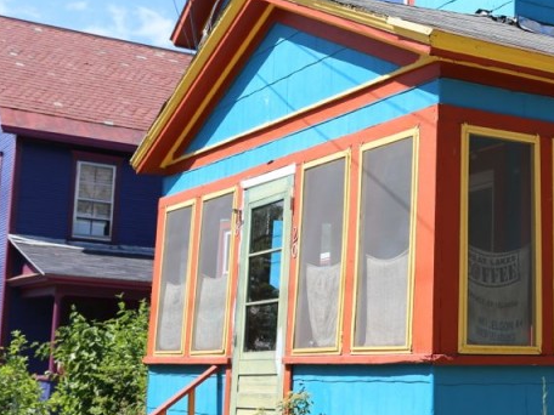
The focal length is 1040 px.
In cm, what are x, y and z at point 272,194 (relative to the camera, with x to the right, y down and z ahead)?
(-4, -12, 955)

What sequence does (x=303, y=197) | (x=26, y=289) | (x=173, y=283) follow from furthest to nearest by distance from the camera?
(x=26, y=289), (x=173, y=283), (x=303, y=197)

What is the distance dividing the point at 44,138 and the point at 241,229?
13.4m

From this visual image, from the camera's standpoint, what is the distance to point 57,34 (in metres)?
27.2

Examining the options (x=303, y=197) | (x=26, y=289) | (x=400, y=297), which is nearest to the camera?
(x=400, y=297)

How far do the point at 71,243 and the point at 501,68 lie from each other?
1655 centimetres

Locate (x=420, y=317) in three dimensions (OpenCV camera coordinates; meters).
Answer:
(0.99, 0.75, 7.12)

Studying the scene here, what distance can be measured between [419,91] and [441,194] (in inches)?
33.0

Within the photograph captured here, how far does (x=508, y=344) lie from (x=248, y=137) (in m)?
3.93

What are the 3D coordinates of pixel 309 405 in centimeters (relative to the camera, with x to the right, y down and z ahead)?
(26, 158, 834)

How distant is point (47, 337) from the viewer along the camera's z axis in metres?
22.4

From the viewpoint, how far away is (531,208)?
764cm

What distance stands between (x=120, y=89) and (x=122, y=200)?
344 cm

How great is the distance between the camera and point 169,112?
37.4 feet

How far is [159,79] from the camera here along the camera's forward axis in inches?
1057

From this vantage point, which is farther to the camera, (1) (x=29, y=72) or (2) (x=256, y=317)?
(1) (x=29, y=72)

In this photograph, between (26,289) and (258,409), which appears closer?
(258,409)

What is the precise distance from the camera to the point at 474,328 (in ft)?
23.6

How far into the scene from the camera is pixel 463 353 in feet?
23.1

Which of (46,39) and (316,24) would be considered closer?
(316,24)

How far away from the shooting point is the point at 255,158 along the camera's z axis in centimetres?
1009

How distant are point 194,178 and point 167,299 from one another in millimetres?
1341

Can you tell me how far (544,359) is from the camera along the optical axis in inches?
290
